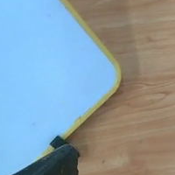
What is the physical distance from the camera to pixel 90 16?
1.681 ft

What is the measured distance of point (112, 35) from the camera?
1.596ft

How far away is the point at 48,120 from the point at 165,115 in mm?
125

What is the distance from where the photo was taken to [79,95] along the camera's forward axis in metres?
0.410

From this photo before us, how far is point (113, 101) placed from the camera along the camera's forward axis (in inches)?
17.49

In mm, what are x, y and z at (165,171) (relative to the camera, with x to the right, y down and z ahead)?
(82, 89, 386)

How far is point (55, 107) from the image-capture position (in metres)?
0.404

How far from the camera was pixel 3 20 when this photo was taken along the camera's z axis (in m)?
0.373

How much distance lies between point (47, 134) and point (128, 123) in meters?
0.087

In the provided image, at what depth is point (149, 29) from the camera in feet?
1.551

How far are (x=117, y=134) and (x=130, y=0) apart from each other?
186mm

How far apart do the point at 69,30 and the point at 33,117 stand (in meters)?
0.094

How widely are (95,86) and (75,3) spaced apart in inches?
6.45

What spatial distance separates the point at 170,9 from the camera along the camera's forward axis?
18.74 inches

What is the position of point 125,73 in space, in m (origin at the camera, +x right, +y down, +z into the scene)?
(0.047, -0.016, 0.456)

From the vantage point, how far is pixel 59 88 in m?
0.401

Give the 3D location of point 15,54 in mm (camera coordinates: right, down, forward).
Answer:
(-64, -30, 383)
